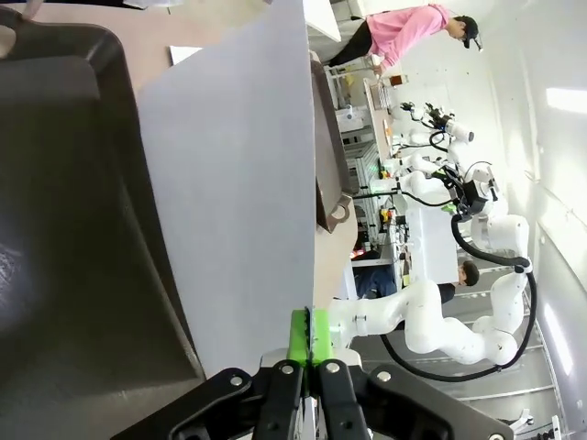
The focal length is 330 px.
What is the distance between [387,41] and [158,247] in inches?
94.46

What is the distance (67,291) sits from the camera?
0.202 m

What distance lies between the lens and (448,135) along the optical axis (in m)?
1.936

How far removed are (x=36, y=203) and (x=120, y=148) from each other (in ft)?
0.313

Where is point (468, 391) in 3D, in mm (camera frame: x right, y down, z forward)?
(1996, 1917, 3043)

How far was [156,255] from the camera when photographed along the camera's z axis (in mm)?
289

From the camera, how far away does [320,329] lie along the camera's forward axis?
123mm

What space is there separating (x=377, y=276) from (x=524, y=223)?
2069 mm

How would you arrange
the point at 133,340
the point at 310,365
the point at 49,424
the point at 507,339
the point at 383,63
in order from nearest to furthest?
the point at 310,365, the point at 49,424, the point at 133,340, the point at 507,339, the point at 383,63

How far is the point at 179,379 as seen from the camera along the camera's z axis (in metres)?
0.294

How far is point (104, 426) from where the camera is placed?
201 mm

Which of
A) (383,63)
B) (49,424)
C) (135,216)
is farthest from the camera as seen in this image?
(383,63)

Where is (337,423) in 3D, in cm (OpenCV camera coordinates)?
(1.2, 5.1, 7.4)

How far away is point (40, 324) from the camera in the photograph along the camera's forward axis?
0.175 metres

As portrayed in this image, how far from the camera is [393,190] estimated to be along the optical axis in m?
2.418

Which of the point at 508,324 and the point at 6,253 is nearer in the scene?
the point at 6,253

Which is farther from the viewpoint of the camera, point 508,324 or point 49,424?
point 508,324

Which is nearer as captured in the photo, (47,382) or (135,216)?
(47,382)

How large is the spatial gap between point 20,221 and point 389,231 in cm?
260.4

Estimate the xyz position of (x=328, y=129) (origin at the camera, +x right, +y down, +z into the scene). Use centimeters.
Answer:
(10.0, -25.2, 87.1)

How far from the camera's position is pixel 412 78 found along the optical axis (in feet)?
15.995

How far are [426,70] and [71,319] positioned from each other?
5.735 metres

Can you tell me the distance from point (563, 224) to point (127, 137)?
393.6 cm
